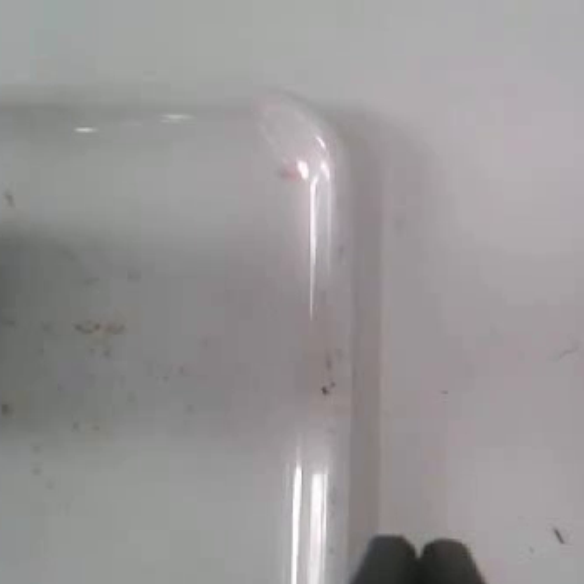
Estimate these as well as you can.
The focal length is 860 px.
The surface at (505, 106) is 0.0cm above the table.
